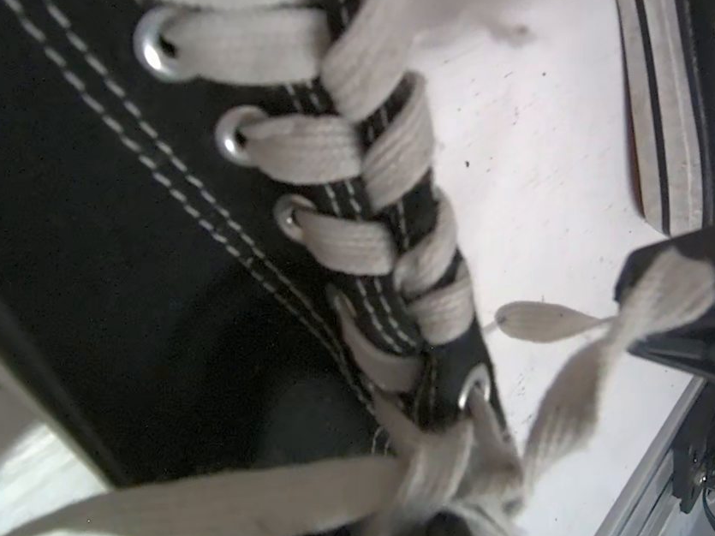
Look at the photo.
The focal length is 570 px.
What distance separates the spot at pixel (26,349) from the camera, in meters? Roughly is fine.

0.08 meters

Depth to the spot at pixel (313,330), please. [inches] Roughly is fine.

4 inches

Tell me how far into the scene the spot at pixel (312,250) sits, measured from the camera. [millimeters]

93 millimeters

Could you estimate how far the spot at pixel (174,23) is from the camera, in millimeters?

72 millimeters

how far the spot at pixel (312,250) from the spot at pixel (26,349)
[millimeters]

41 millimeters

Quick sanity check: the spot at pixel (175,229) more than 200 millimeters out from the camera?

nope

